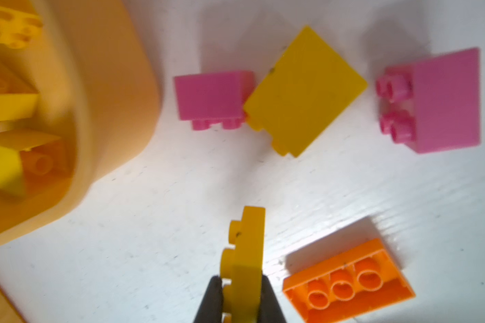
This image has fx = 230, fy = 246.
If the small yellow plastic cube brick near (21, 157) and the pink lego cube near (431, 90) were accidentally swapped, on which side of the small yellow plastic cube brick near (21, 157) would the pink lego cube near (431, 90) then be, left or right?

Left

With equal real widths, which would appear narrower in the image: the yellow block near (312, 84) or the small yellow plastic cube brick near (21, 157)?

The small yellow plastic cube brick

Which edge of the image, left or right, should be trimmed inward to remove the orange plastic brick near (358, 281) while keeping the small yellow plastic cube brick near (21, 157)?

Right

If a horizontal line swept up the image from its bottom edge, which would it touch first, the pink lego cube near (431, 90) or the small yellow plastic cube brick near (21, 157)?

The small yellow plastic cube brick

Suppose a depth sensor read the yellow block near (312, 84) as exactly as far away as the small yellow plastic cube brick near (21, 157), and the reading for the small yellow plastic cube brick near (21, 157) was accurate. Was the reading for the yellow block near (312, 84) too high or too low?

Too high

